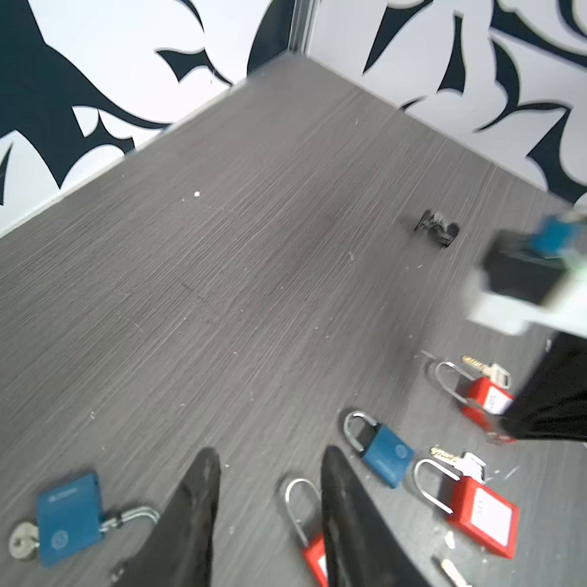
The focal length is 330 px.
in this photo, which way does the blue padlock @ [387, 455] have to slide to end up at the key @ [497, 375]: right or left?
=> right
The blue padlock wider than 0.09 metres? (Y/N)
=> N.
